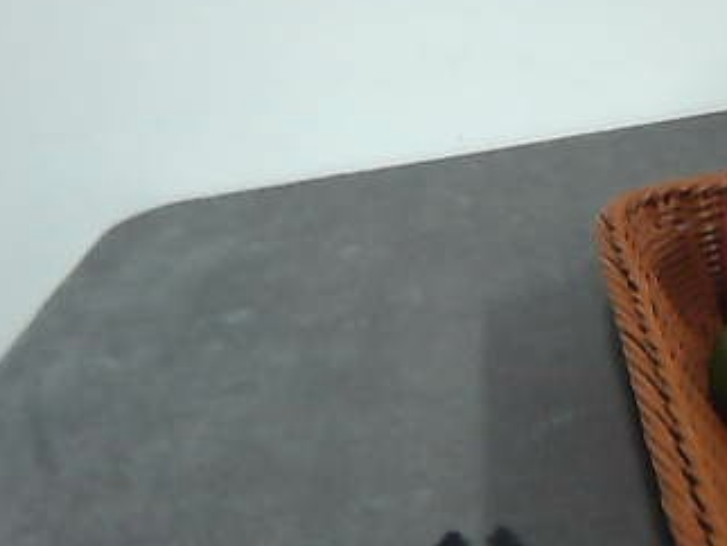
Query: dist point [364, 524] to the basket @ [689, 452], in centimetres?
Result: approximately 14.4 centimetres
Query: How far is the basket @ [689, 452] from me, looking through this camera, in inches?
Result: approximately 10.8 inches
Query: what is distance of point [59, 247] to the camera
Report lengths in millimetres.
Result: approximately 781 millimetres
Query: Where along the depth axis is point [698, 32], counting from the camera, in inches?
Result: approximately 27.2 inches
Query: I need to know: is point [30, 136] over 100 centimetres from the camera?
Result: no
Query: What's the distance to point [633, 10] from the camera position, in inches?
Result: approximately 27.0 inches
